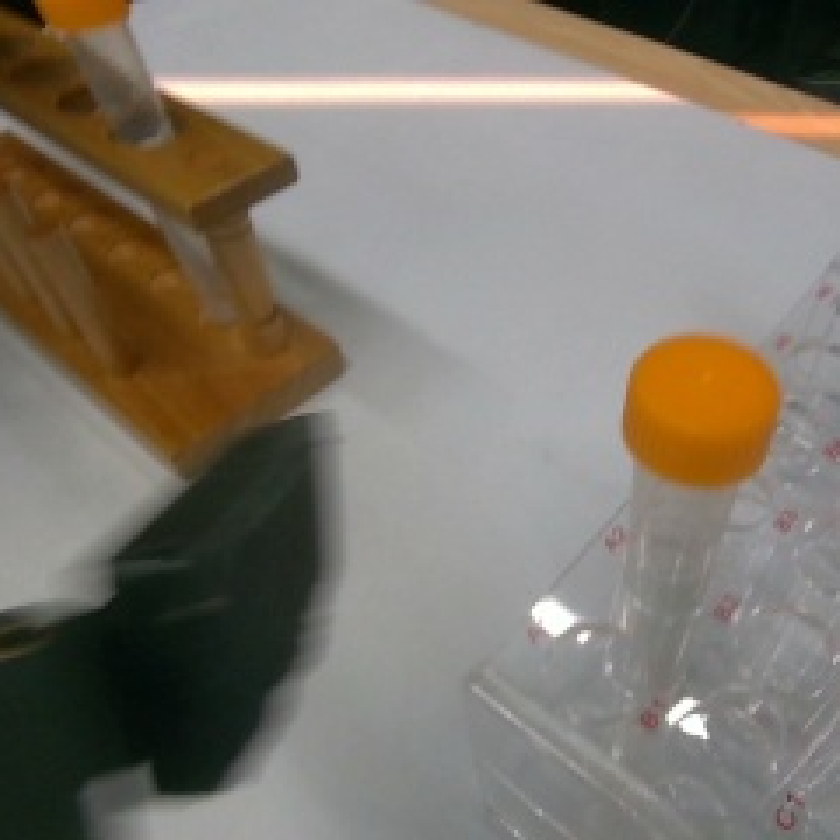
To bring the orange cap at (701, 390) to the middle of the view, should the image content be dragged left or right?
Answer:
left
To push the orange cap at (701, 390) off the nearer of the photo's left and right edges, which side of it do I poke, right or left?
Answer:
left
